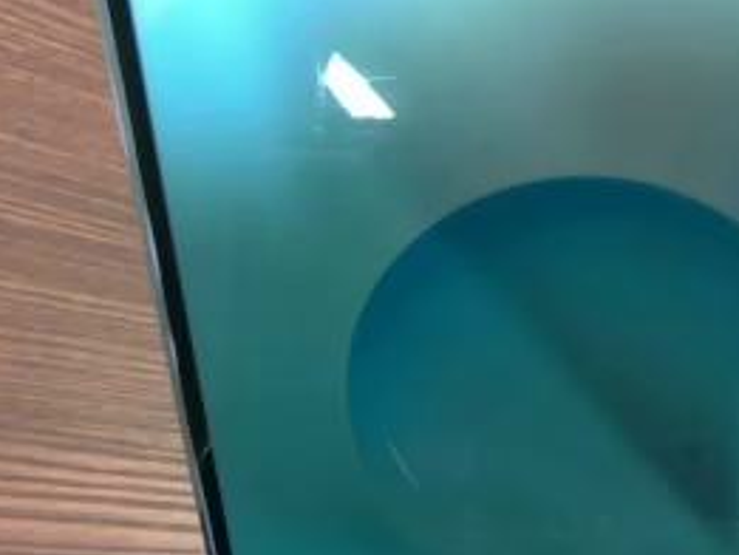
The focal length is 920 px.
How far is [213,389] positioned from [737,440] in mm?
44

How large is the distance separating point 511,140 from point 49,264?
0.629 feet

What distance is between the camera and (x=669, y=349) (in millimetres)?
72

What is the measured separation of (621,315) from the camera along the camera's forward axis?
0.237 ft

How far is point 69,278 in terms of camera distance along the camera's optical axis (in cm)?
24.4

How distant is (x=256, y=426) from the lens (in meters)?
0.081

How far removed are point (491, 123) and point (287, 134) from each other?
0.050 ft

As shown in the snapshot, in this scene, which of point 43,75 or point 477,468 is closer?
point 477,468

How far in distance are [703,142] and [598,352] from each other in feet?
0.063

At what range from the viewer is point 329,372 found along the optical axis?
3.09 inches

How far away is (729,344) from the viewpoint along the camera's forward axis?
2.80 inches

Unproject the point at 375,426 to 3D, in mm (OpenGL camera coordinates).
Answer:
(1, -13, -79)

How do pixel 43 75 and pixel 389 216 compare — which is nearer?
pixel 389 216

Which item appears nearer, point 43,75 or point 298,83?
point 298,83

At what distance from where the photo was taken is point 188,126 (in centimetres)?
7.4

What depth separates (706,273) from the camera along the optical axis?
0.228 feet

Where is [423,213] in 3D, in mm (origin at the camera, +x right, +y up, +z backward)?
(4, 5, -72)

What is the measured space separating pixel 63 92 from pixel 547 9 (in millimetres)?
180

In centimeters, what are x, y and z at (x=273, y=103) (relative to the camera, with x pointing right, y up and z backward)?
(-0.7, 1.3, -7.2)

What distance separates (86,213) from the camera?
0.783 ft
